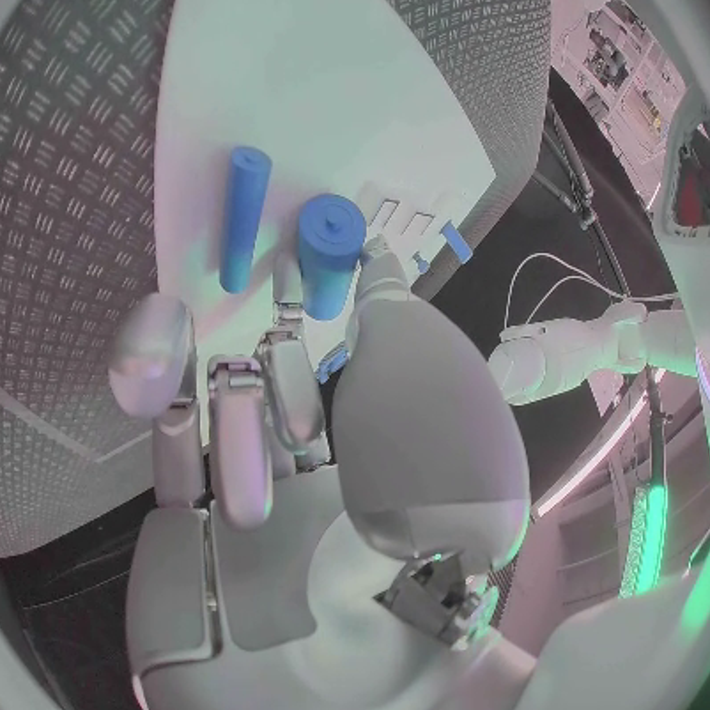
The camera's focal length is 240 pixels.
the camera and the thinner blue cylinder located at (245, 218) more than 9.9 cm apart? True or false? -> false
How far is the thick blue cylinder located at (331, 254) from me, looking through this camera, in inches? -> 4.2 in
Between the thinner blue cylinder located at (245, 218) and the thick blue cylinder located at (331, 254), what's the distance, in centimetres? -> 4.5 cm
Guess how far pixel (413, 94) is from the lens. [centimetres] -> 8.9 cm
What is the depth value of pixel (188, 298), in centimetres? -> 9.4 cm
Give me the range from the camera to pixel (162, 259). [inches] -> 2.8 in
